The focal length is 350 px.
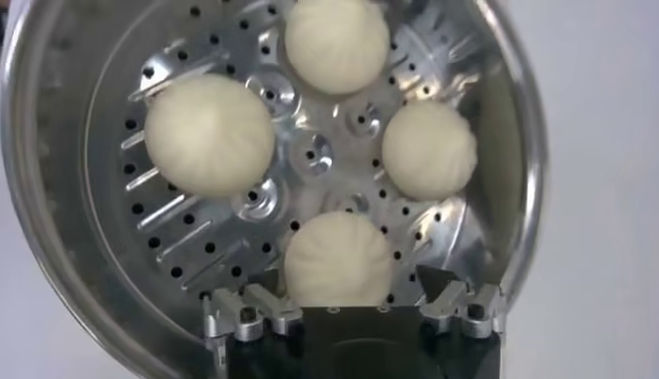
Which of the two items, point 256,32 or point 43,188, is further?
point 256,32

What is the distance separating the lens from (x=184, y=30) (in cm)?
23.5

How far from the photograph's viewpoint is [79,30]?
18.1 cm

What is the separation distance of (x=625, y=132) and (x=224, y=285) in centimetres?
43.6

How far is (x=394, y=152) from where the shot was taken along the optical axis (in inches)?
9.86

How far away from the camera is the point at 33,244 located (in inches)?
5.48

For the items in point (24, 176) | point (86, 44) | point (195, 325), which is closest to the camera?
point (24, 176)

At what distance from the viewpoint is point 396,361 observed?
0.130 metres

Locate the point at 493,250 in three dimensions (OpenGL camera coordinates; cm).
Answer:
(12.1, -4.5, -25.2)

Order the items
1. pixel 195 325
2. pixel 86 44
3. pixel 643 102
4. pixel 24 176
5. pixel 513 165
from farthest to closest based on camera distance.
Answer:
pixel 643 102
pixel 513 165
pixel 195 325
pixel 86 44
pixel 24 176

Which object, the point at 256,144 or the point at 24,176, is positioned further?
the point at 256,144

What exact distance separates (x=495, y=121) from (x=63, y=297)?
0.278 m

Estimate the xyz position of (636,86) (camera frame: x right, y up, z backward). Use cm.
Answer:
(33.4, 11.2, -37.0)

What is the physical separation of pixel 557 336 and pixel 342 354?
0.320 metres

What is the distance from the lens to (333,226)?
24.1 centimetres

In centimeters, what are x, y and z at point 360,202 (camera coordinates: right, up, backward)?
(2.3, -1.0, -26.1)

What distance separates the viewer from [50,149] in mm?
169

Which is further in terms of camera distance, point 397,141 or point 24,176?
point 397,141

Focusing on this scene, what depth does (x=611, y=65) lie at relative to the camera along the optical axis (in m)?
0.385

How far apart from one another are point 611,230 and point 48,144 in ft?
1.591

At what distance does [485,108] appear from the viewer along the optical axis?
0.871ft

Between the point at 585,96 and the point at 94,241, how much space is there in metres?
0.477

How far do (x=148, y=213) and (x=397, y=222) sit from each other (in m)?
0.174
